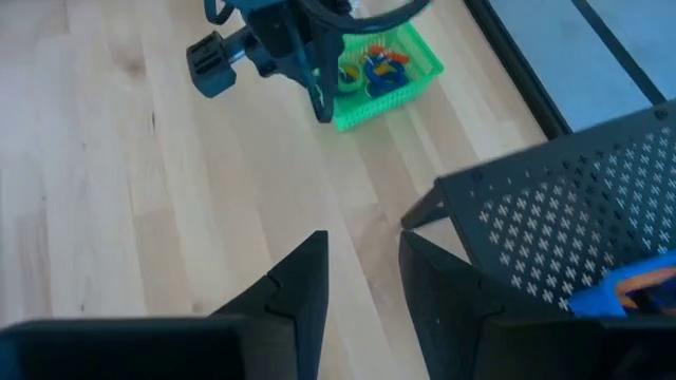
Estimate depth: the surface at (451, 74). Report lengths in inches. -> Approx. 18.8 inches.
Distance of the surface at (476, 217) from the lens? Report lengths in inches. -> Approx. 9.8 inches.
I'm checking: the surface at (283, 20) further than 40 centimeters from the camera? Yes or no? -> No.
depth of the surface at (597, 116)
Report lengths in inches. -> Approx. 56.2 inches.
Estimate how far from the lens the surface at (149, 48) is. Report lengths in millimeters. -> Approx. 481 millimeters.
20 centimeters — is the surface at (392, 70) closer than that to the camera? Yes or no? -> No.
